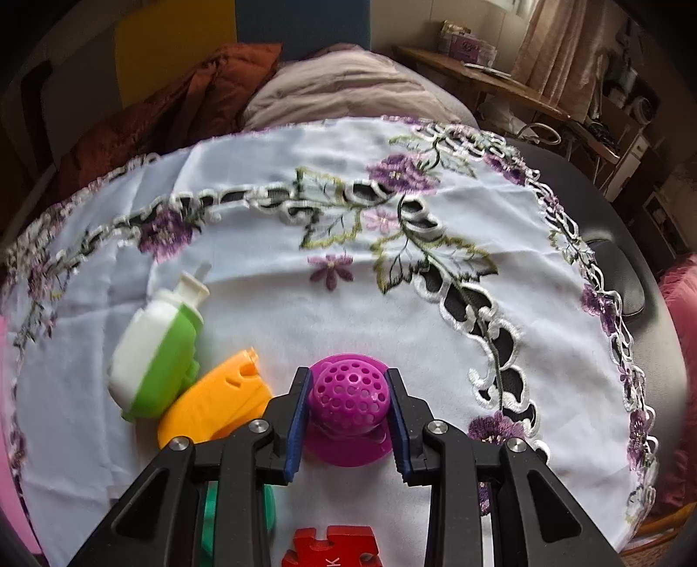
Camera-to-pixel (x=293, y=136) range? 24.3cm
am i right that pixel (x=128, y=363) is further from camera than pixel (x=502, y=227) No
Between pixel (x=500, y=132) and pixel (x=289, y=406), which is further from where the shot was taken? Pixel (x=500, y=132)
